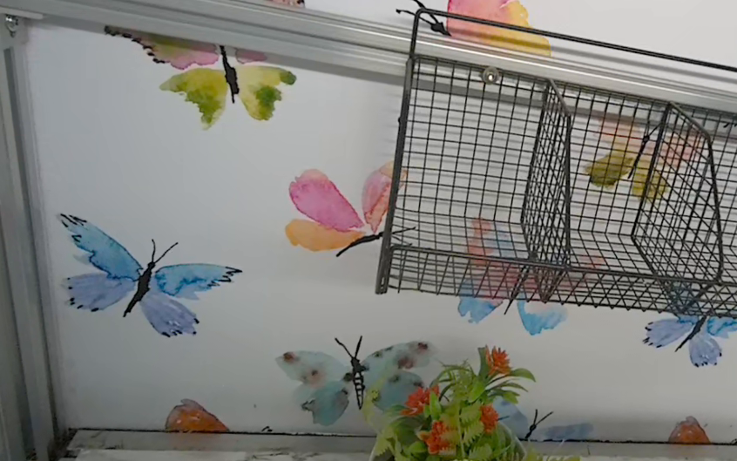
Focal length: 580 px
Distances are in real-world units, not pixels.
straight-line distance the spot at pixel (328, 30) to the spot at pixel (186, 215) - 21.3 cm
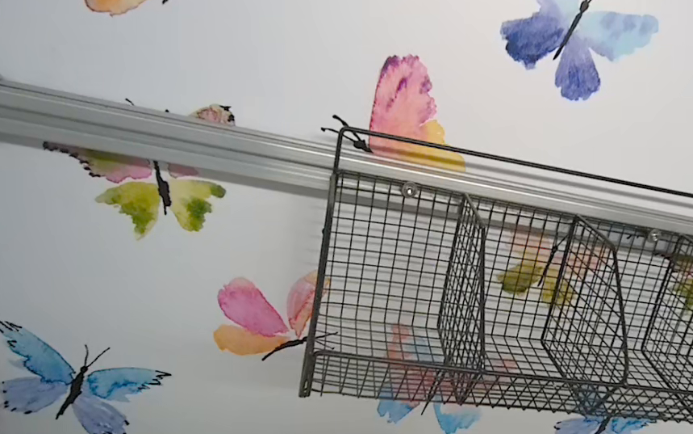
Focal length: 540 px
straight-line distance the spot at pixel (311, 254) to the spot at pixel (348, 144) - 10.5 cm
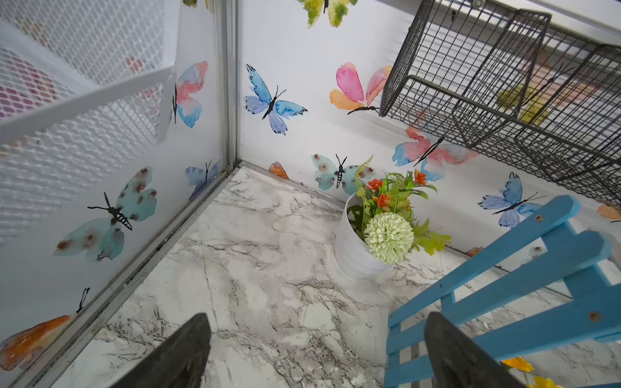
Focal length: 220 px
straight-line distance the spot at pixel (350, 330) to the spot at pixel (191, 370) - 32.3 cm
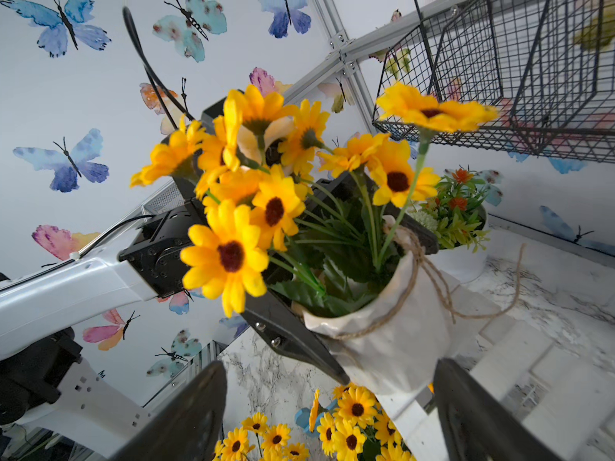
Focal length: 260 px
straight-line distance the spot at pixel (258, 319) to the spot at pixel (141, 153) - 59.5 cm
